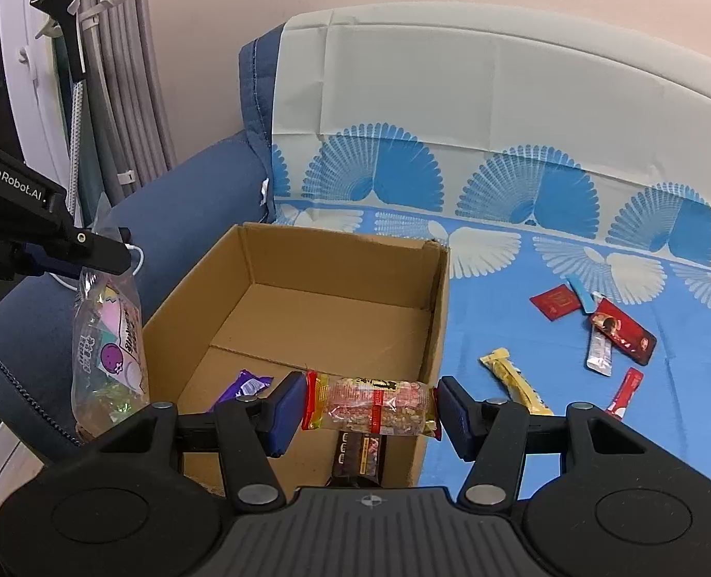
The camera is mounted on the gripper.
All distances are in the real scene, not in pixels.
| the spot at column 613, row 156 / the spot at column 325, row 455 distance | 25.8 inches. |
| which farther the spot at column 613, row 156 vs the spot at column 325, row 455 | The spot at column 613, row 156. |
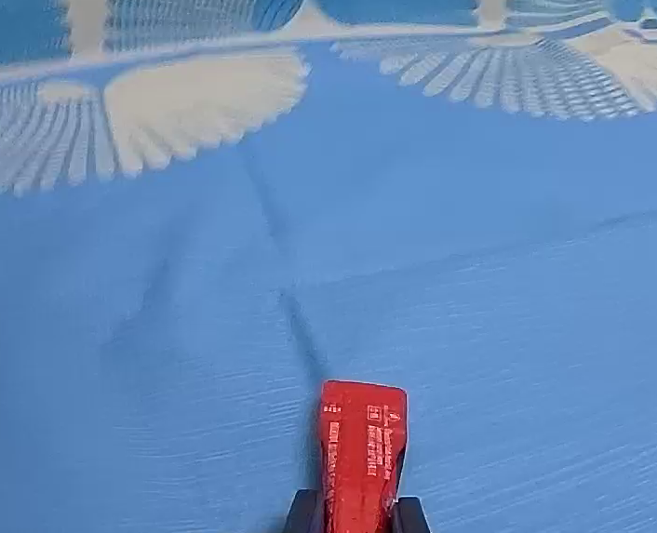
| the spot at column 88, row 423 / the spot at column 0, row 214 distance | 5.8 inches. |
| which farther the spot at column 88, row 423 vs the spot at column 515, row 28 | The spot at column 515, row 28. |
